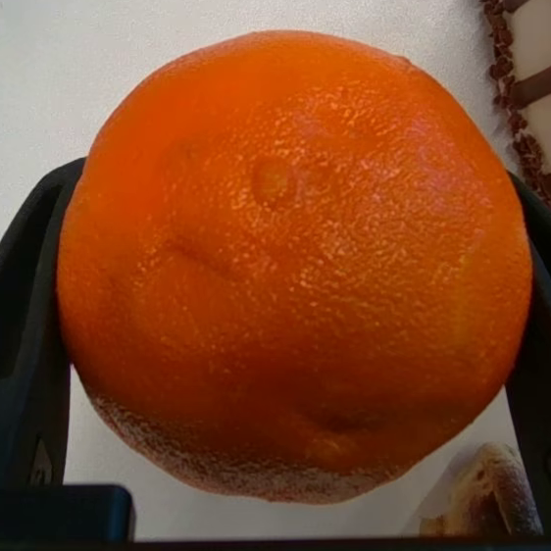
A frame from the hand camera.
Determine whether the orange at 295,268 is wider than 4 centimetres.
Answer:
Yes.
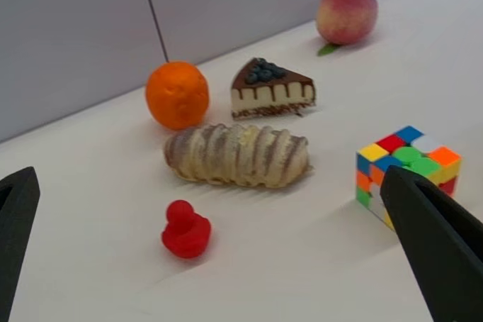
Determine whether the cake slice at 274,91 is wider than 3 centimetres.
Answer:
Yes.
